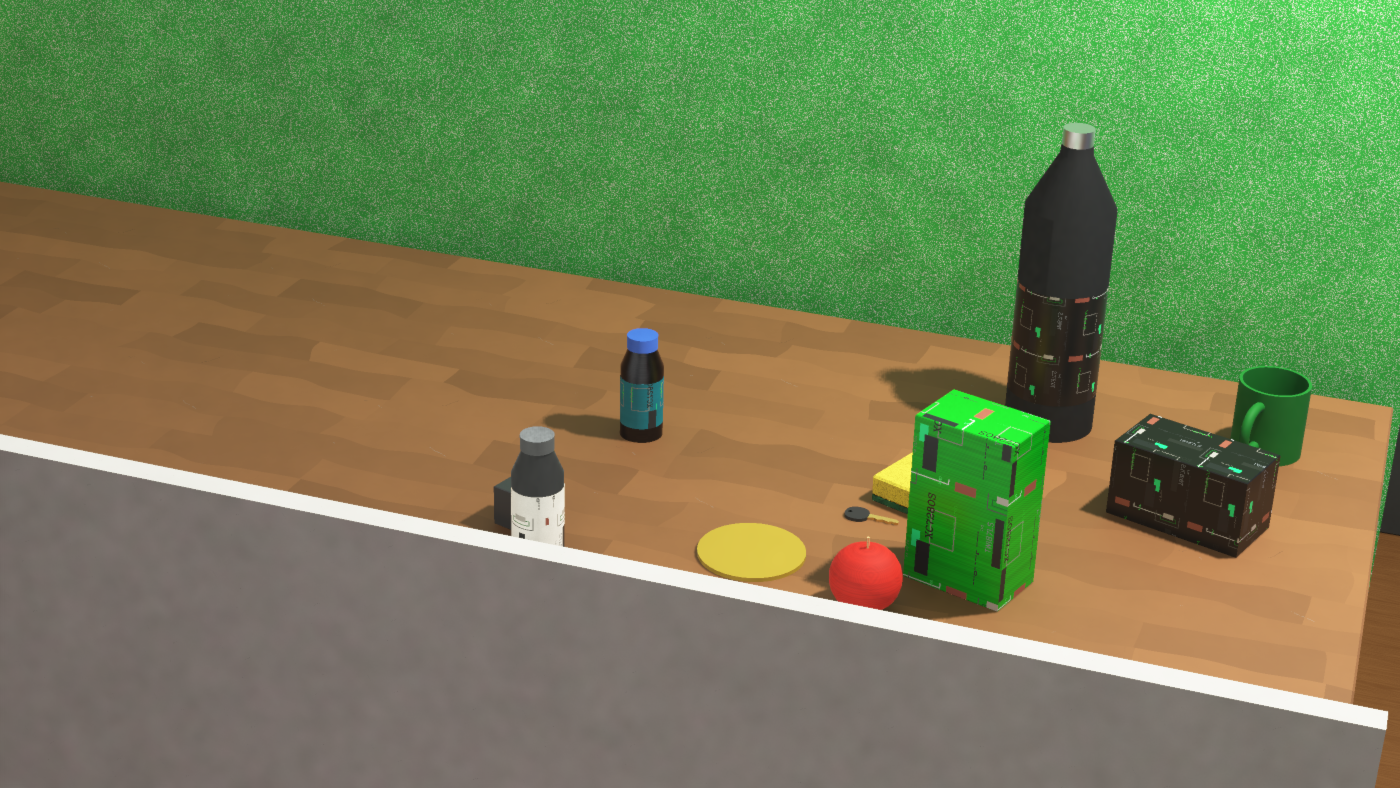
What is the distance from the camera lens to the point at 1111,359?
7.824 ft

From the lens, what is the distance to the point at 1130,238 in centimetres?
232.0

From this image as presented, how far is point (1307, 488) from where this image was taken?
2.093 m

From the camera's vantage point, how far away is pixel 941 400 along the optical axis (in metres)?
1.882

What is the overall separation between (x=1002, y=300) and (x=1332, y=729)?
3.724 ft

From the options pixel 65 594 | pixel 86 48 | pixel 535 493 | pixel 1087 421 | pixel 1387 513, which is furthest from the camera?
pixel 1387 513

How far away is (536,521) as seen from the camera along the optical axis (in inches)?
74.82

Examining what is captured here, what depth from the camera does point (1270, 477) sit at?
6.505ft

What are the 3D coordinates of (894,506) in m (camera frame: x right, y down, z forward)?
(0.180, 0.104, 2.034)

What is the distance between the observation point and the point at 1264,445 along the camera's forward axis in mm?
2123

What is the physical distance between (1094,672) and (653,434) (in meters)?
0.860

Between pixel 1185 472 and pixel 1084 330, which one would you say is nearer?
pixel 1185 472

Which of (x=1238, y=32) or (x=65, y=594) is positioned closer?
(x=65, y=594)

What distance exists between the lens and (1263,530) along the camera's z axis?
2.011 metres

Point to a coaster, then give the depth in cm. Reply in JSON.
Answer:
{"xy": [751, 552], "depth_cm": 195.1}

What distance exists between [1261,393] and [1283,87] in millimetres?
325

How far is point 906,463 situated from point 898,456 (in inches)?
2.73

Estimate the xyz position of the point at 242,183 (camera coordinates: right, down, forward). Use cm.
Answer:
(-55.4, -25.5, 266.3)
